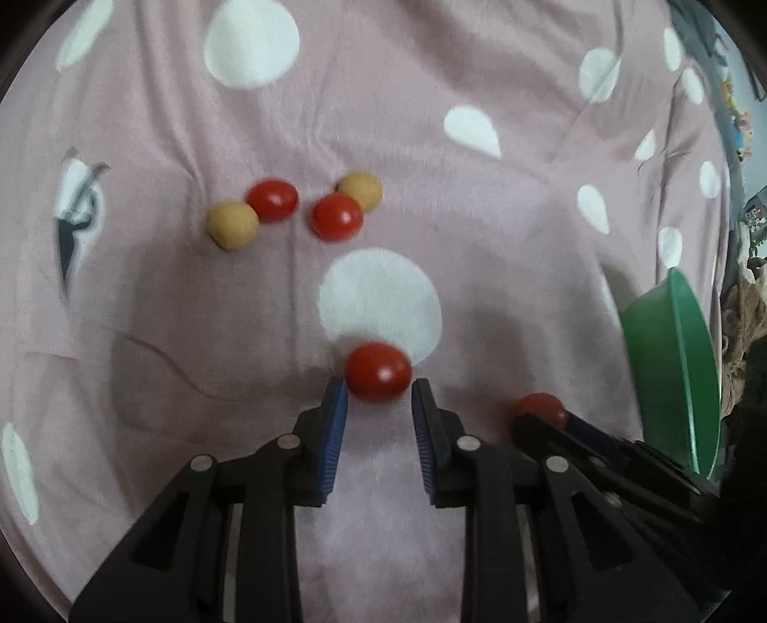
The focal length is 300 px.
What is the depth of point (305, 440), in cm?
8.1
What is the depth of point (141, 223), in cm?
9.3
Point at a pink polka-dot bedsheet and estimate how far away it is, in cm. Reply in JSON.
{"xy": [541, 144], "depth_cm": 24.1}
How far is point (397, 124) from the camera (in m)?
0.171
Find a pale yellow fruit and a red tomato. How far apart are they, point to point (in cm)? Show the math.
Pale yellow fruit: at (233, 221), depth ≈ 12.5 cm
Red tomato: at (379, 373), depth ≈ 11.7 cm
Offset in the image plane ≈ 10.0 cm
Depth offset = 12.5 − 11.7 = 0.8 cm
Straight-line distance = √(offset in the image plane² + depth offset²) = √(10.0² + 0.8²) = 10.0 cm
